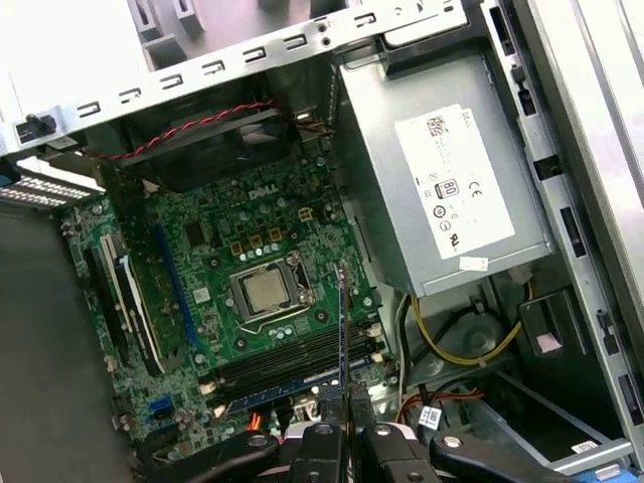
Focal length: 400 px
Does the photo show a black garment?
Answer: No
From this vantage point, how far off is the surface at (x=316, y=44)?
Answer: Approx. 20.4 cm
